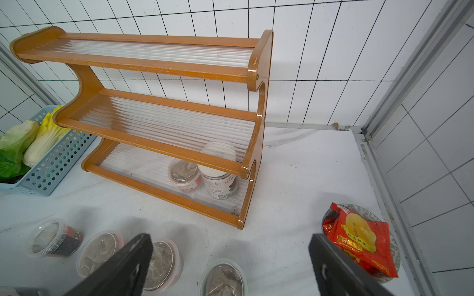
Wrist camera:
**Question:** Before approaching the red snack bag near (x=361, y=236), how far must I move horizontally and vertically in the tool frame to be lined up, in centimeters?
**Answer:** 22.3 centimeters to the right, then 16.5 centimeters down

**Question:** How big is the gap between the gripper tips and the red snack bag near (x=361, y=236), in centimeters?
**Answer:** roughly 30.6 centimeters

